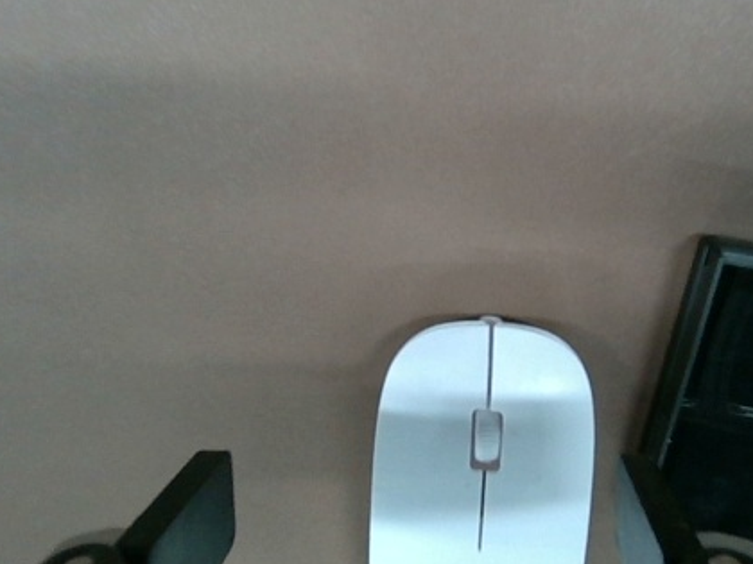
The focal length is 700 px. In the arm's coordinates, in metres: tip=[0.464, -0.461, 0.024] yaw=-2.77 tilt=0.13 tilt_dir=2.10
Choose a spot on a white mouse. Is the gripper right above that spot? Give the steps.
White mouse: at (483, 504)
Where the gripper would land: (426, 474)
Gap right in the picture: about 0.014 m
Gap up in the picture: about -0.008 m
Picture right, in the arm's axes = (cos(yaw), sin(yaw)) = (cos(-2.77), sin(-2.77)) = (-0.932, -0.363)
Picture up, in the arm's axes = (-sin(yaw), cos(yaw)) = (0.363, -0.932)
Move = gap right * picture right + gap up * picture up = 0.014 * (-0.932, -0.363) + (-0.008) * (0.363, -0.932) = (-0.016, 0.002) m
New position = tip + move = (0.464, -0.461) + (-0.016, 0.002) = (0.448, -0.459) m
Distance to move = sqrt((-0.016)^2 + 0.002^2) = 0.016 m
Lined up (within 0.02 m)? 0.016 < 0.02, so yes
